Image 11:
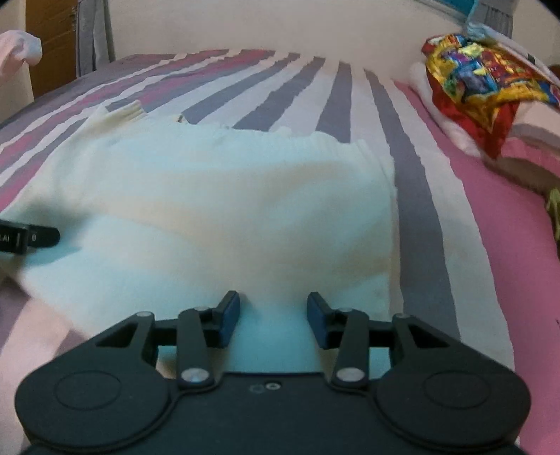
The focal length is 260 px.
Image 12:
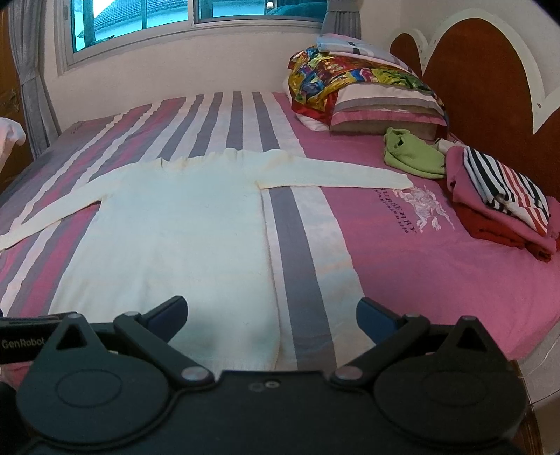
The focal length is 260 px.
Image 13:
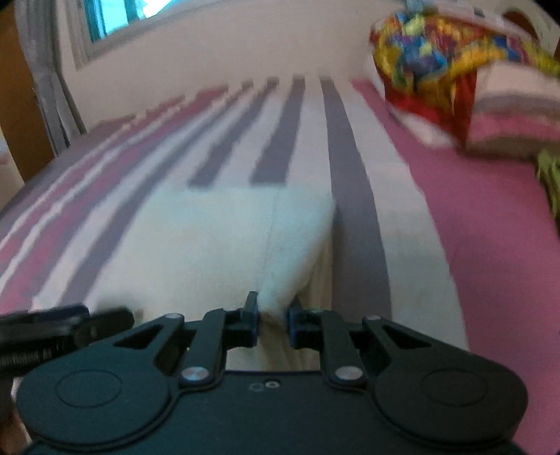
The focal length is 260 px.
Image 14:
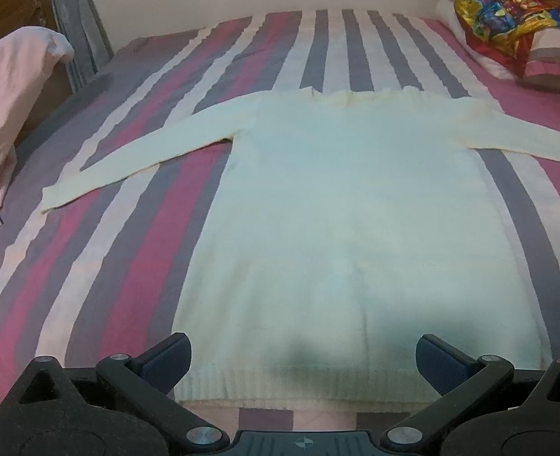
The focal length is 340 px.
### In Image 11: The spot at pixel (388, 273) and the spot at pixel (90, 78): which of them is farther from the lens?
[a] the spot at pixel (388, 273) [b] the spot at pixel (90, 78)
b

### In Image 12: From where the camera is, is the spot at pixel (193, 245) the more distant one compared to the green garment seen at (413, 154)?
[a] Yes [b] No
b

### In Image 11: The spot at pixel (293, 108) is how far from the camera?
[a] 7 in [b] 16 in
b

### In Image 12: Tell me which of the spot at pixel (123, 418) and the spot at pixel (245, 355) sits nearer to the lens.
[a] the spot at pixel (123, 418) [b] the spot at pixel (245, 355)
a

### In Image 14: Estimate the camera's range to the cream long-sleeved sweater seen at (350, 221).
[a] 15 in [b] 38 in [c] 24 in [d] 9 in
a

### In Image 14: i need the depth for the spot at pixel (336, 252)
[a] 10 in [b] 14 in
b

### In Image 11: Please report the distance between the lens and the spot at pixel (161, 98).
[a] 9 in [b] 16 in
b

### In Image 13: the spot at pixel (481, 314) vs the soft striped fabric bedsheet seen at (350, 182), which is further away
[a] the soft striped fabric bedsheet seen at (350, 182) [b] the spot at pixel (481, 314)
a

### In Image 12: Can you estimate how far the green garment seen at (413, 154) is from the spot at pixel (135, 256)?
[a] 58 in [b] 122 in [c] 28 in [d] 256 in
c

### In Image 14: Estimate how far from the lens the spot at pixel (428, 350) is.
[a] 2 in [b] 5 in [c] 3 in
b

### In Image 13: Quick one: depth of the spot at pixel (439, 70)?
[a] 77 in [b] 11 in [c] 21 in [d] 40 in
b

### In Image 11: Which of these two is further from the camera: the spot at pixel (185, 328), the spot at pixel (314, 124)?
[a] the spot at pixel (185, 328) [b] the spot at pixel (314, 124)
b

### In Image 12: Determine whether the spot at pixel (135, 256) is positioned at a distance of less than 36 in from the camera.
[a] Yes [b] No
a

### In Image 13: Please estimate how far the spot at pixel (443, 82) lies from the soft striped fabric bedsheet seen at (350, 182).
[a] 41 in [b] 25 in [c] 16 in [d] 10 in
d

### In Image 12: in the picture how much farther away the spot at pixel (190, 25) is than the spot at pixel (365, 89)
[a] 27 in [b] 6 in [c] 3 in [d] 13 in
d

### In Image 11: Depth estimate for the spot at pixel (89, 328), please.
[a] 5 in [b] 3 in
a

